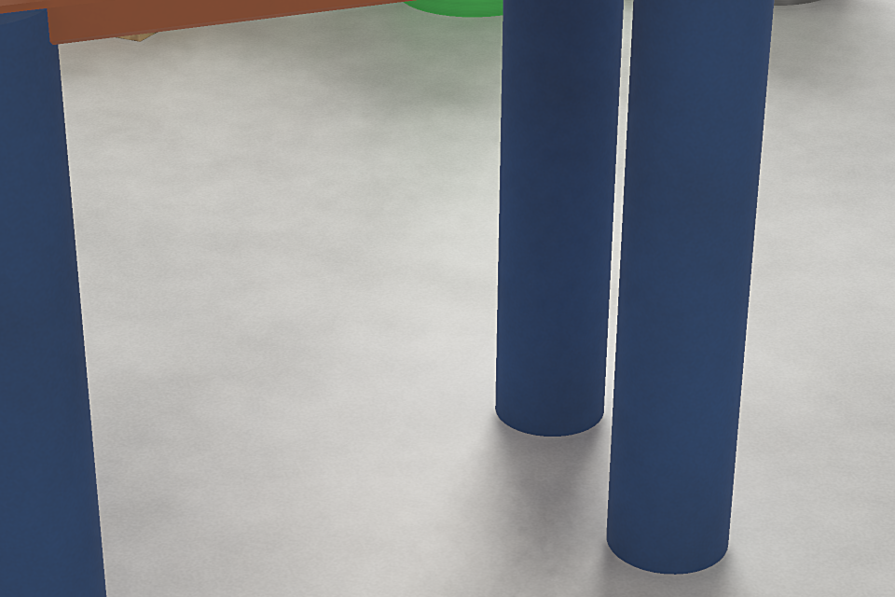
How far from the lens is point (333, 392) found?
20.18 inches

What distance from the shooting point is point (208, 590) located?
434mm

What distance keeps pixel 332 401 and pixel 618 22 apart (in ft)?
0.415

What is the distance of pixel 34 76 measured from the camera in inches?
13.21

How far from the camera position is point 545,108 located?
0.454 meters

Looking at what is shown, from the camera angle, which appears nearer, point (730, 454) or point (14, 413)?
point (14, 413)

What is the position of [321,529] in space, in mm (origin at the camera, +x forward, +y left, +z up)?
(455, 29, -53)

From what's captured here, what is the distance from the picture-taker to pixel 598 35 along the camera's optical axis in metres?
0.448

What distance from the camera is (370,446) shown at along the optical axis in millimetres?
489

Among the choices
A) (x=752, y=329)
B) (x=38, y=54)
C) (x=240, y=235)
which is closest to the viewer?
(x=38, y=54)

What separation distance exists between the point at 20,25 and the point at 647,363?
157 mm

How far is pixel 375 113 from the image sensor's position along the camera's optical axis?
2.258 feet

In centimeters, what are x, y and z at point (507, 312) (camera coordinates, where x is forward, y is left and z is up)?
(48.4, -1.5, -0.3)

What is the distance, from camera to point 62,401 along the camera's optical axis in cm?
36.4

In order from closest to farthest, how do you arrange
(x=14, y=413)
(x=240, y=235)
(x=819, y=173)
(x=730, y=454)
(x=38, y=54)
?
1. (x=38, y=54)
2. (x=14, y=413)
3. (x=730, y=454)
4. (x=240, y=235)
5. (x=819, y=173)

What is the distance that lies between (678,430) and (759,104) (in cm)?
7.4

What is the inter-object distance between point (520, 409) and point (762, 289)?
10.8 centimetres

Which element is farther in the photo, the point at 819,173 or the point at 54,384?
the point at 819,173

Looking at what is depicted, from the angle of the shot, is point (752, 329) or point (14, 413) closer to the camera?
point (14, 413)

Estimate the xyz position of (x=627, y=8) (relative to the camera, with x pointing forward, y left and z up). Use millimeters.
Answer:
(792, -73, 116)

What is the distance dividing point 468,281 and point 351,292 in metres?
0.034

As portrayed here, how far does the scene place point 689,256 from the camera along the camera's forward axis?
405 millimetres

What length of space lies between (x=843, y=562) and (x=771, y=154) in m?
0.239
